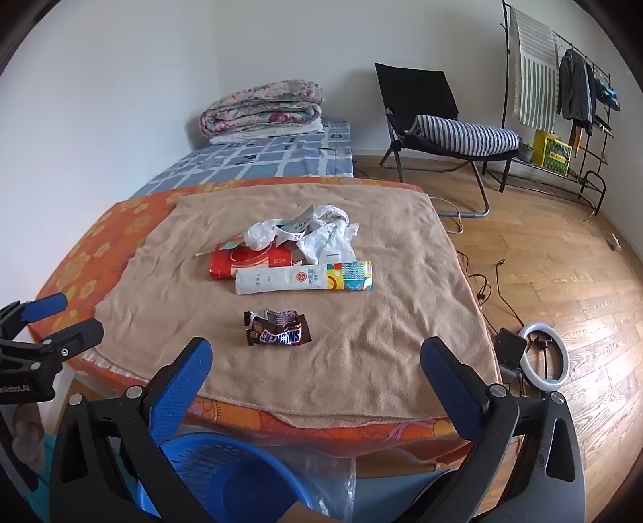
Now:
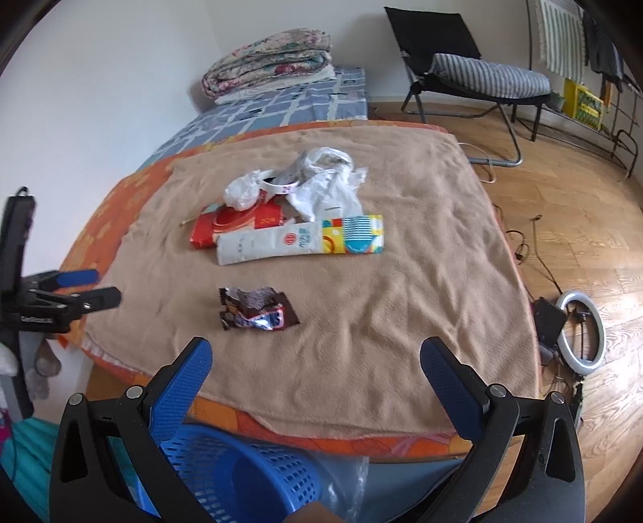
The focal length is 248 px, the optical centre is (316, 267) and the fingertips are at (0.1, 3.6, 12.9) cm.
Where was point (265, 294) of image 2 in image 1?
[289, 315]
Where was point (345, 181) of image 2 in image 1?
[342, 233]
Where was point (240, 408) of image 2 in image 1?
[263, 408]
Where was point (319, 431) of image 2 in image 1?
[331, 422]
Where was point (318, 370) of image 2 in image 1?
[328, 375]
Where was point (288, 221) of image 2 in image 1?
[297, 262]
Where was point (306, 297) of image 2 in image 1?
[315, 322]
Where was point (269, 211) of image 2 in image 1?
[280, 253]
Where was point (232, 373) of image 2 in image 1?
[255, 380]
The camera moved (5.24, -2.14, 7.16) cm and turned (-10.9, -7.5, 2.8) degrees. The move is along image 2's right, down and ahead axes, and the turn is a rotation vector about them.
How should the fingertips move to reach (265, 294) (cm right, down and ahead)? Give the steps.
In image 1: (289, 315)
Lens distortion: small
Corrected for the turn = (289, 315) rotated by (10.9, 7.5, -2.8) degrees = (323, 268)
Disparity in x = 323 − 265 = 58 px
Pixels from centre = 323 − 316 = 7 px
Depth = (focal length × move right − pixels from centre × move ahead) / disparity = (248 × 5.24 − 7 × 7.16) / 58 = (1299.52 − 50.12) / 58 = 1249.4 / 58 = 21.5 cm
Right of the camera = (x − centre x) × depth / focal length = (265 − 316) × 21.5 / 248 = -4.4 cm
Down from the camera = (y − centre y) × depth / focal length = (294 − 267) × 21.5 / 248 = 2.3 cm
Offset = (right, down, depth) − fingertips = (-4.4, 2.3, 21.5) − (0.1, 3.6, 12.9) = (-4.5, -1.3, 8.6) cm
Between the fingers? no
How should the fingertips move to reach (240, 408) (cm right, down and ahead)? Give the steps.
In image 1: (263, 408)
Lens distortion: too large to triangulate
Estimated depth ≈ 19.9 cm
Right of the camera ≈ -7.2 cm
Down from the camera ≈ 13.3 cm
Offset = (right, down, depth) − fingertips = (-7.2, 13.3, 19.9) − (0.1, 3.6, 12.9) = (-7.3, 9.7, 7.0) cm
Between the fingers? no
